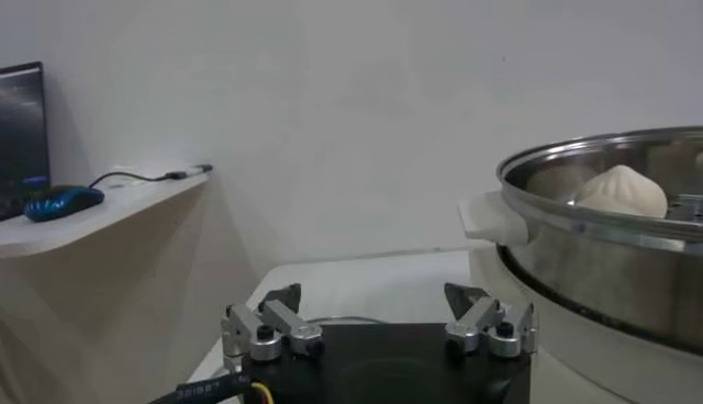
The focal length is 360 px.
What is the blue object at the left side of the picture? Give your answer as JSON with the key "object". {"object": "computer mouse"}
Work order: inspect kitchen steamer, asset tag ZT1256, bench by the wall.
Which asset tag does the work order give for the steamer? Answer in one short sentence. The steamer's asset tag is ZT1256.
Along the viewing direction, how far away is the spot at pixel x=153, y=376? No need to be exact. Approximately 36 inches
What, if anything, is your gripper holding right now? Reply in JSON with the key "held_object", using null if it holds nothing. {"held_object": null}
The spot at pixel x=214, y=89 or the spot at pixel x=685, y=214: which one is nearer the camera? The spot at pixel x=685, y=214
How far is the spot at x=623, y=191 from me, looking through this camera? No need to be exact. Approximately 13 inches
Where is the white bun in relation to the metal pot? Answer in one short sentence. The white bun is in the metal pot.
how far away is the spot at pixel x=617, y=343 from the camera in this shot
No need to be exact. Approximately 9 inches
